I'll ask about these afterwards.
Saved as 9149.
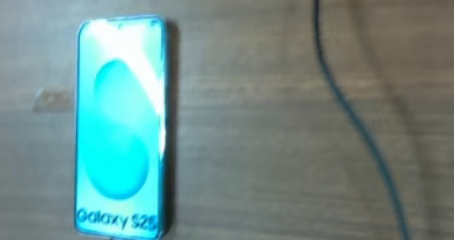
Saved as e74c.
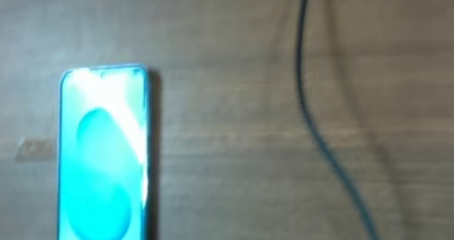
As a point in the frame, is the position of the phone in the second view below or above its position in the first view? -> below
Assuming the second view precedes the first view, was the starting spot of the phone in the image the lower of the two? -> yes
